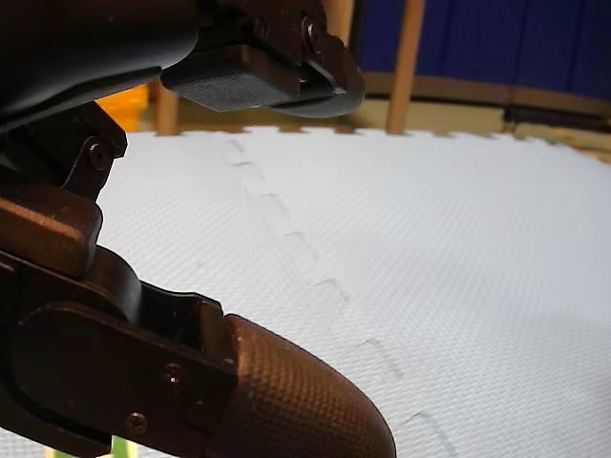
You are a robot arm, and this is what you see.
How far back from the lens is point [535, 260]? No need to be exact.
Around 42 cm.

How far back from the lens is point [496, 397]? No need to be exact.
Around 30 cm.

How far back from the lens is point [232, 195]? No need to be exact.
Around 45 cm.

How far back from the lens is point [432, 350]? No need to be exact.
Around 33 cm.

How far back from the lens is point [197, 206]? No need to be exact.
Around 43 cm.

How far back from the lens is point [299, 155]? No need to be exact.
Around 52 cm.

